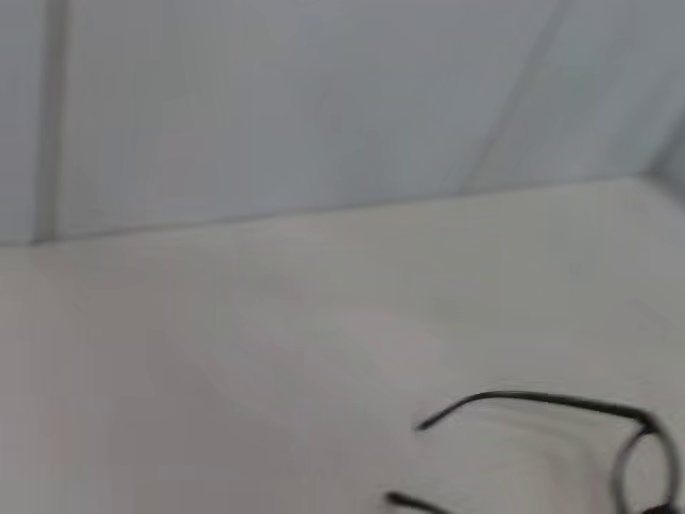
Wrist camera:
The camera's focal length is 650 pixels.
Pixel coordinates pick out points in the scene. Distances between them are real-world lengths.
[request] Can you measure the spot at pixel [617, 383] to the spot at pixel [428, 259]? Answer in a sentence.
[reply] The 3D distance between the spot at pixel [617, 383] and the spot at pixel [428, 259] comes to 17.4 cm.
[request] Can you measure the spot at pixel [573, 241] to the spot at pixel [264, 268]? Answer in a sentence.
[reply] The 3D distance between the spot at pixel [573, 241] and the spot at pixel [264, 268] comes to 35.0 cm.
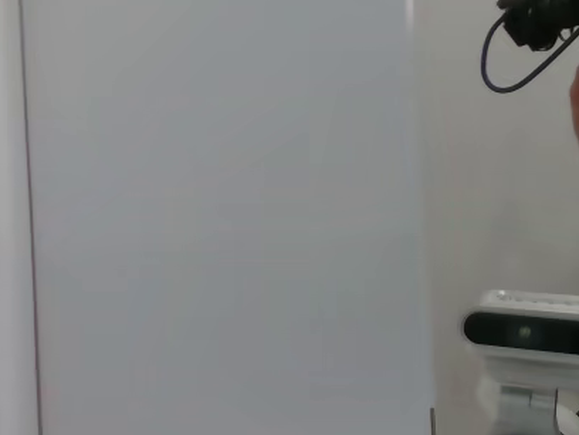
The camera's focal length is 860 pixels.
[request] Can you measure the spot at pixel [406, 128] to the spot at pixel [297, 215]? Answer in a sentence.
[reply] The 3D distance between the spot at pixel [406, 128] and the spot at pixel [297, 215] comes to 12.5 cm.
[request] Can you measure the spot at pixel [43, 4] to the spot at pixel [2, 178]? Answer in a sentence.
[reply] The 3D distance between the spot at pixel [43, 4] and the spot at pixel [2, 178] comes to 16.9 cm.
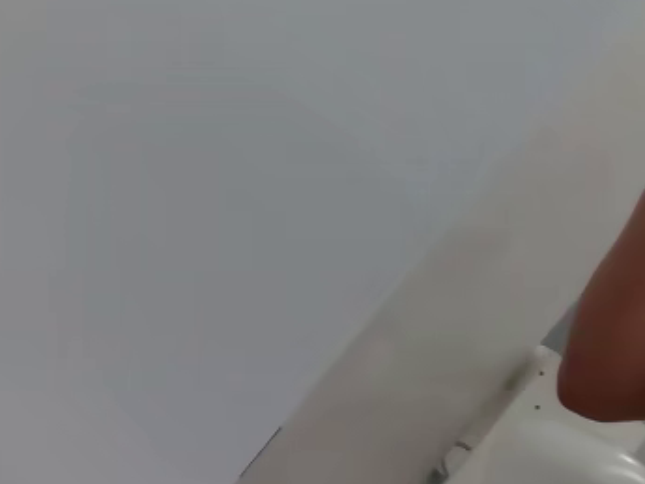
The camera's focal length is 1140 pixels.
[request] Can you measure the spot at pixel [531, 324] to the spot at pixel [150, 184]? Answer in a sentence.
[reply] The 3D distance between the spot at pixel [531, 324] and the spot at pixel [150, 184] comes to 81.7 cm.
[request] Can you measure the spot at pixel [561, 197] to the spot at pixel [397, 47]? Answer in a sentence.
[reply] The 3D distance between the spot at pixel [561, 197] and the spot at pixel [397, 47] comes to 74.1 cm.
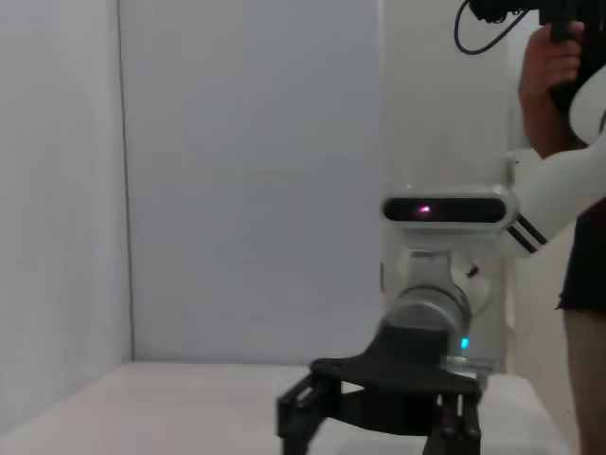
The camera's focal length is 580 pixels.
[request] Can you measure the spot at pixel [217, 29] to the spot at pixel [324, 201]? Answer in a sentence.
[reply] The 3D distance between the spot at pixel [217, 29] and the spot at pixel [324, 201] comes to 27.6 cm.
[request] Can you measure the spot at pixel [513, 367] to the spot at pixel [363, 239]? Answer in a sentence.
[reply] The 3D distance between the spot at pixel [513, 367] and the spot at pixel [363, 239] comes to 86.6 cm.
